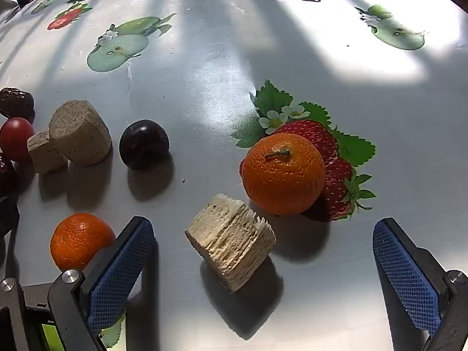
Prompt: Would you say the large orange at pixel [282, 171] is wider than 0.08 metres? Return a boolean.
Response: False

